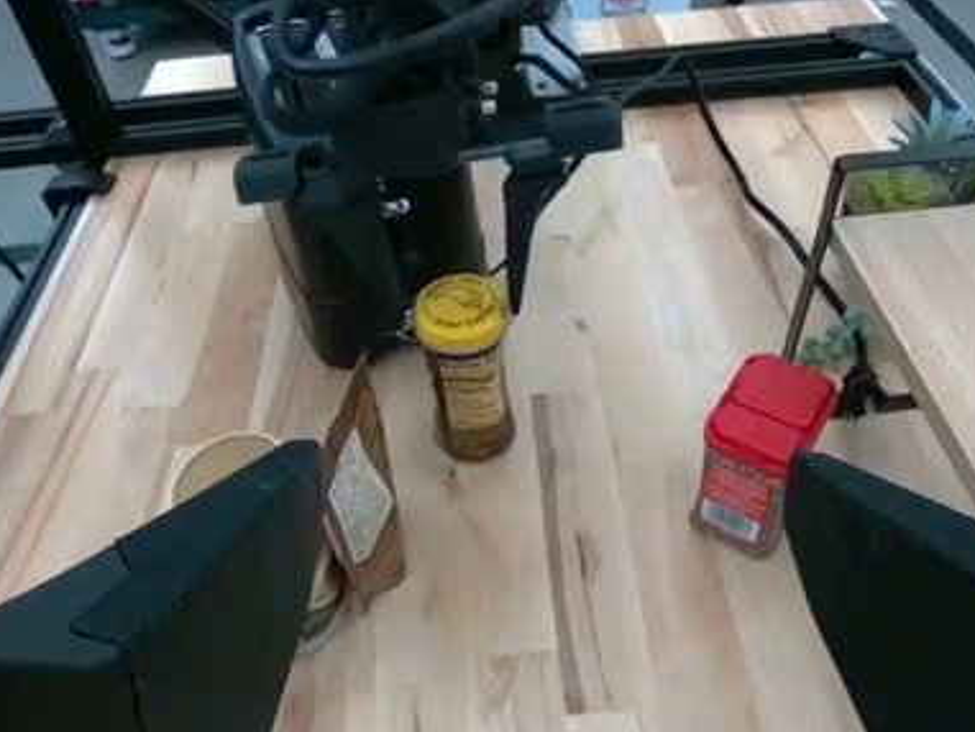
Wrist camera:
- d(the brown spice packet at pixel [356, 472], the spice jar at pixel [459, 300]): 4.1 inches
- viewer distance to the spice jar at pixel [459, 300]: 16.8 inches
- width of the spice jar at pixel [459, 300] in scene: 1.5 inches
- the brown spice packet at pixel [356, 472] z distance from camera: 14.9 inches
